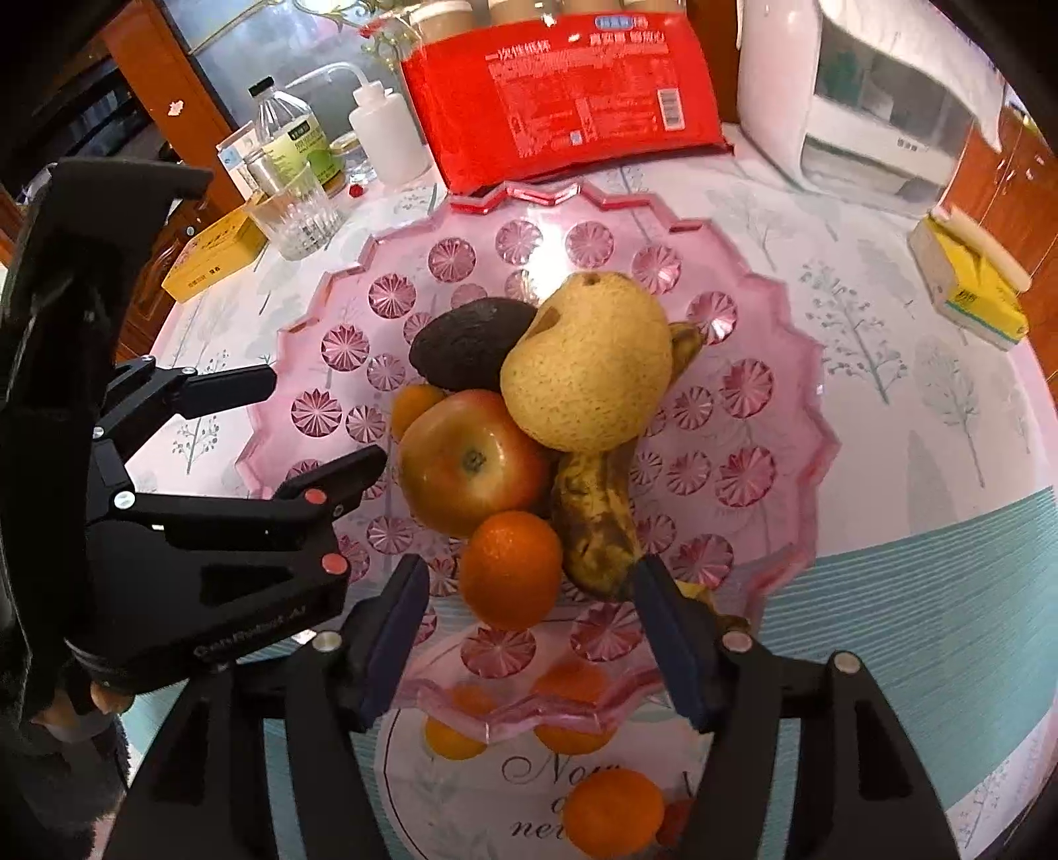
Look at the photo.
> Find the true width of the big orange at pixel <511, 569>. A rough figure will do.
4 centimetres wide.
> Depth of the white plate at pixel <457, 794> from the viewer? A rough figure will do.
It's 16 centimetres away.
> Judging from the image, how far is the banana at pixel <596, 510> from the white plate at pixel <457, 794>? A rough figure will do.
They're about 17 centimetres apart.
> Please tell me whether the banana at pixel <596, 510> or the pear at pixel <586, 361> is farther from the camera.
I'd go with the banana.
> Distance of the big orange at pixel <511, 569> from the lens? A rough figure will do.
I'd estimate 13 centimetres.
